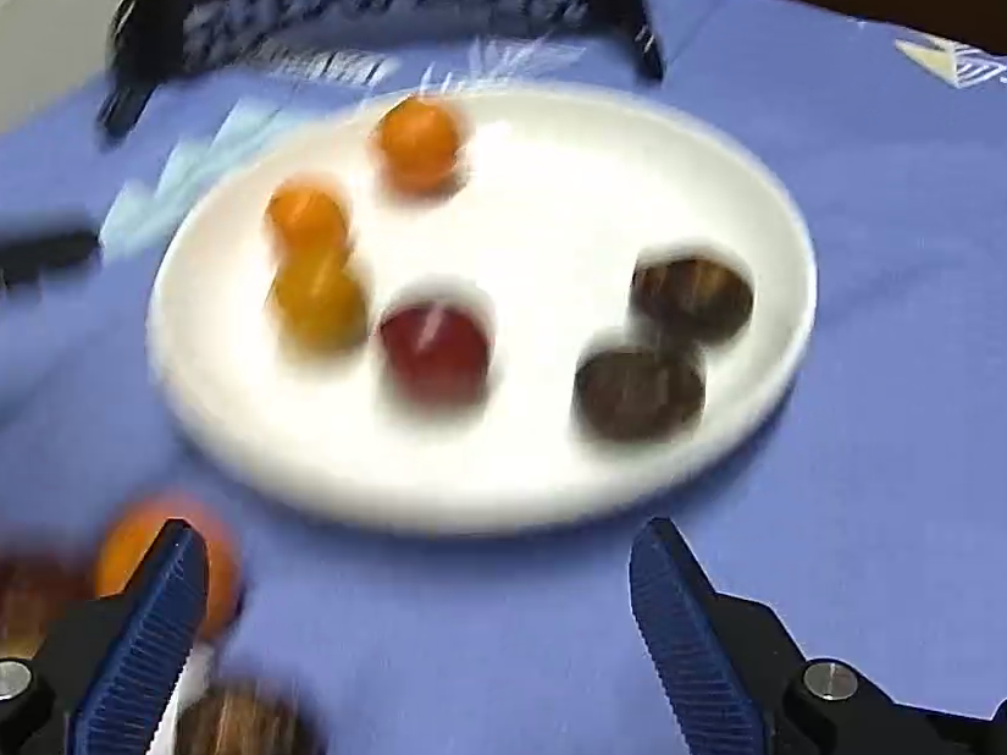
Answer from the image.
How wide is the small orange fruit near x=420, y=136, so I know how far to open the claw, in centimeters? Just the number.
3.8
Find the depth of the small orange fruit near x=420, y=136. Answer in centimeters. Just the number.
33.0
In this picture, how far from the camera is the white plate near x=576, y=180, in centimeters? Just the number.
34.5
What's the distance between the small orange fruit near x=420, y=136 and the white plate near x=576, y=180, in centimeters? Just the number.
7.7
